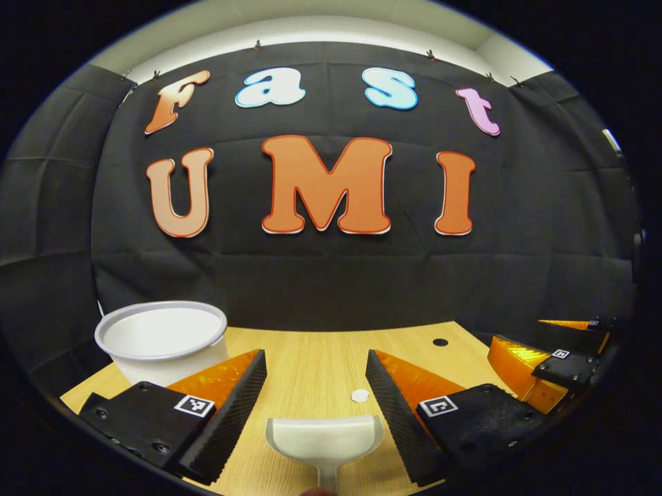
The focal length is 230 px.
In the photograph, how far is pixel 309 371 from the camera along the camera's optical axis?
43.5cm

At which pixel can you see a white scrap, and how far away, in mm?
[360, 395], 345 mm

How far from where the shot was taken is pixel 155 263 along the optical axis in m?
0.544

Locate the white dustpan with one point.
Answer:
(324,438)

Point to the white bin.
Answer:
(162, 339)

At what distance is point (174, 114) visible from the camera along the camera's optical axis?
0.472 meters

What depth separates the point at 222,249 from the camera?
1.815 feet

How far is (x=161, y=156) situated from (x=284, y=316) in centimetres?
70.5

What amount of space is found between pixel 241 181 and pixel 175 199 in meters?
0.226

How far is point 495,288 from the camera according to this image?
1.998 ft

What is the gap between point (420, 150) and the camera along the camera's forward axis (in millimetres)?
539

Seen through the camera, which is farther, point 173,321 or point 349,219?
point 349,219

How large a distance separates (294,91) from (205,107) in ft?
0.954

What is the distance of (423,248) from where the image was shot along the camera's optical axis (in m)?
0.579

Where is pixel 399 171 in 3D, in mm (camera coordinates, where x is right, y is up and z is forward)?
(188, 233, 544)

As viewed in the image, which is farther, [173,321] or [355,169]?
[355,169]

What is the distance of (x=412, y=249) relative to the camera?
0.577m

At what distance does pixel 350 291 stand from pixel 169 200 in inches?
24.28

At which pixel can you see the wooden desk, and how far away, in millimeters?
(315,358), 491 millimeters

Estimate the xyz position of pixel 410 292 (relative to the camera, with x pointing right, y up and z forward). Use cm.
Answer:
(23.3, -14.5, 60.0)
